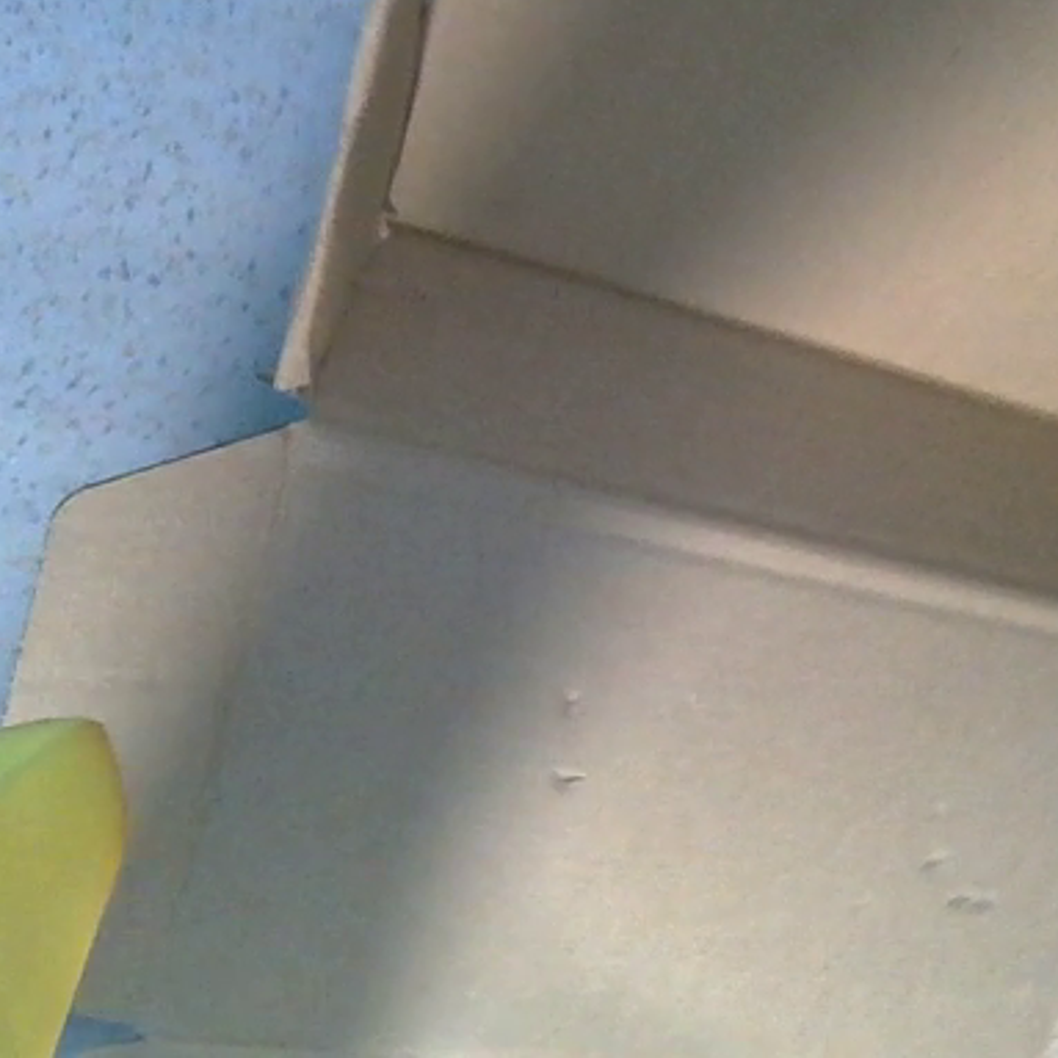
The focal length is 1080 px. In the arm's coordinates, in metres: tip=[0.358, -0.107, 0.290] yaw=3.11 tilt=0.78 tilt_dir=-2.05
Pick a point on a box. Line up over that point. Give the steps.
Box: pixel (888, 145)
Where the gripper would land: (336, 686)
Error right in the picture ~ 0.105 m
Error up in the picture ~ 0.120 m
Picture right, in the arm's axes = (cos(yaw), sin(yaw)) = (cos(3.11), sin(3.11)) = (-1.000, 0.032)
Picture up, in the arm's axes = (-sin(yaw), cos(yaw)) = (-0.032, -1.000)
Move = error right * picture right + error up * picture up = 0.105 * (-1.000, 0.032) + 0.120 * (-0.032, -1.000) = (-0.109, -0.117) m
Goal = tip + move = (0.358, -0.107) + (-0.109, -0.117) = (0.249, -0.224) m
Length of the move = sqrt((-0.109)**2 + (-0.117)**2) = 0.160 m
Already lined up (within 0.02 m)? 0.160 >= 0.02, so no
